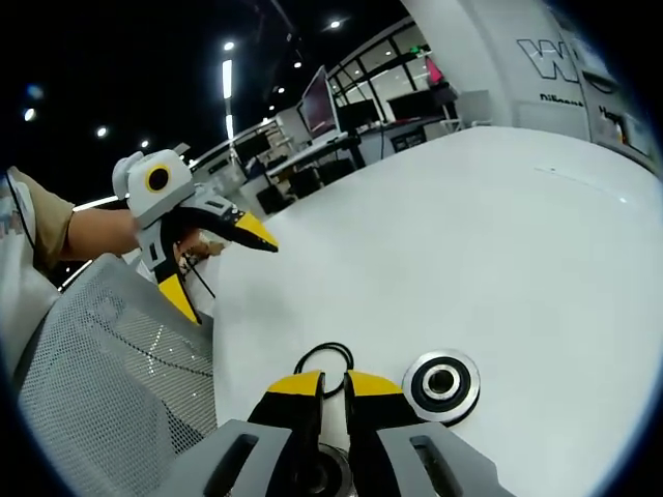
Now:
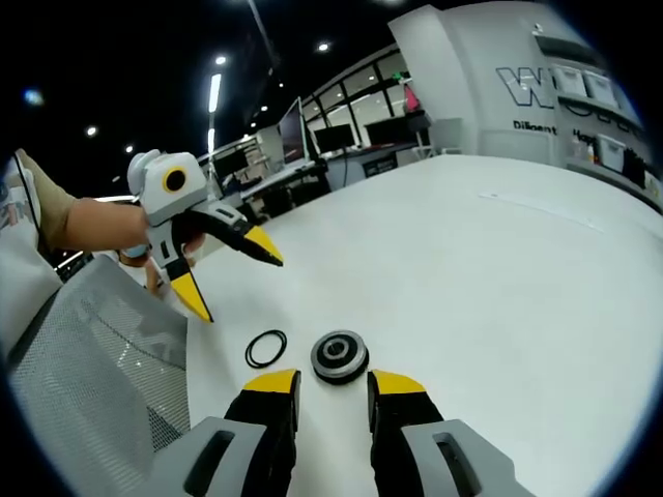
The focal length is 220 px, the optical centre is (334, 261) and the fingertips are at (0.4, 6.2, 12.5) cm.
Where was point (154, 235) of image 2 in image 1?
[144, 238]
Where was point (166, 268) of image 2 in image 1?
[154, 271]
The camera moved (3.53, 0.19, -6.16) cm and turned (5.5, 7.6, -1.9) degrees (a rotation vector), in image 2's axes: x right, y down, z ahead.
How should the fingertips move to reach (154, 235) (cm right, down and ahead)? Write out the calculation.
Match in image 1: (144, 238)
Lens distortion: too large to triangulate
Estimated depth ≈ 17.0 cm
Right of the camera ≈ -18.6 cm
Down from the camera ≈ -2.7 cm
Offset = (right, down, depth) − fingertips = (-18.6, -2.7, 17.0) − (0.4, 6.2, 12.5) = (-19.0, -8.9, 4.5) cm
If I closed now, would that point be between the fingertips? no
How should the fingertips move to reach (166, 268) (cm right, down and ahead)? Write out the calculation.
Match in image 1: (154, 271)
Lens distortion: too large to triangulate
Estimated depth ≈ 15.4 cm
Right of the camera ≈ -15.0 cm
Down from the camera ≈ 0.6 cm
Offset = (right, down, depth) − fingertips = (-15.0, 0.6, 15.4) − (0.4, 6.2, 12.5) = (-15.4, -5.6, 2.9) cm
If I closed now, would that point be between the fingertips? no
